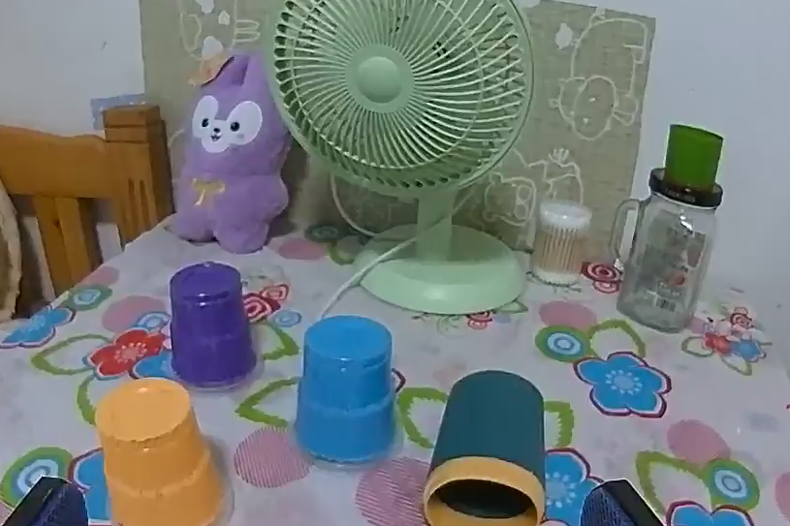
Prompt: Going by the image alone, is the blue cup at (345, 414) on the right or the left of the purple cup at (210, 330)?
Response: Right

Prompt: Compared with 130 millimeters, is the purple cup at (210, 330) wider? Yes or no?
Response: No

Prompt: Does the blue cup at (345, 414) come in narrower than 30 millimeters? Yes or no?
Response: No

